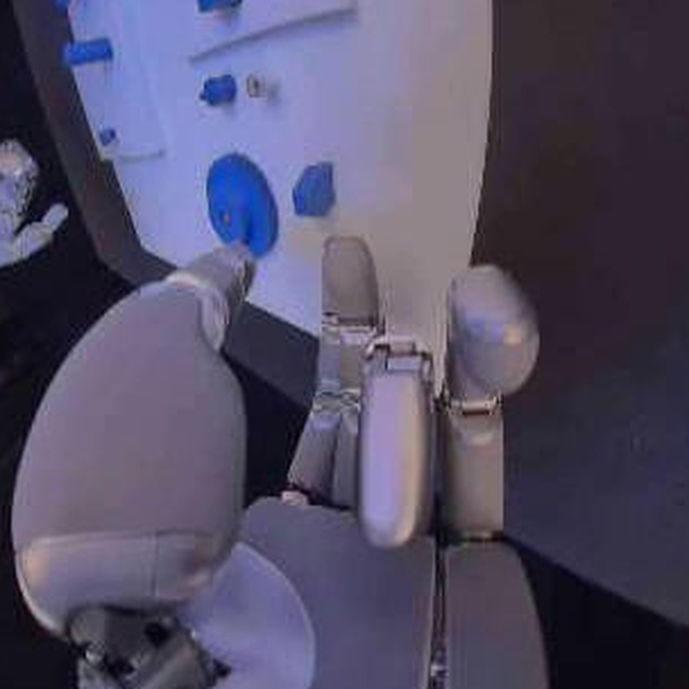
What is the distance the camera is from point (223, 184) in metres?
0.174

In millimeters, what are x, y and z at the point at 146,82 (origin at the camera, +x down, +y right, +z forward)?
(-165, -145, 167)

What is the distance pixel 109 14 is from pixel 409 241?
276 millimetres

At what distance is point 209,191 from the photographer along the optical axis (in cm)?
18.4

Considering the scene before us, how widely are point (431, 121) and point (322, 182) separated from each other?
0.058 metres

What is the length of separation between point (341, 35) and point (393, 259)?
0.306 feet

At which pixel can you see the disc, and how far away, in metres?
(241, 200), 0.174 metres

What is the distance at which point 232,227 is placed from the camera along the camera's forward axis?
0.607 ft

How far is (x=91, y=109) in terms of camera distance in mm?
211

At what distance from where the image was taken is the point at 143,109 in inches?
7.10

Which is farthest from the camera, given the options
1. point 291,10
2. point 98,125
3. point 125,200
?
point 125,200

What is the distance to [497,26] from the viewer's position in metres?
0.082

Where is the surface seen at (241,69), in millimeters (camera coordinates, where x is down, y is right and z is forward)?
(-124, -52, 137)

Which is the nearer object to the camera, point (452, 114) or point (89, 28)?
point (452, 114)

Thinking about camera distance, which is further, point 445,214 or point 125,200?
point 125,200

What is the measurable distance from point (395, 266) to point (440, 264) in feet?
0.085

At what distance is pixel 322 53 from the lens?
0.378 feet

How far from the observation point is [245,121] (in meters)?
0.157
